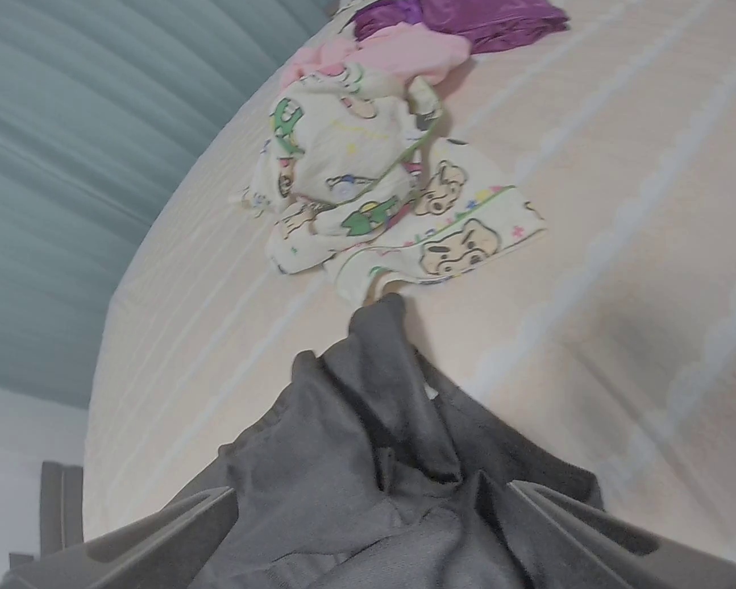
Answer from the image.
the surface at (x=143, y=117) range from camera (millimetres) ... 1030
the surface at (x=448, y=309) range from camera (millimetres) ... 173
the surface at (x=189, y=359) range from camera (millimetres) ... 334
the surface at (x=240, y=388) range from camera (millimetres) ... 249
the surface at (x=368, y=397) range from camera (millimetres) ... 157
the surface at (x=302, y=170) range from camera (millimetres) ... 185
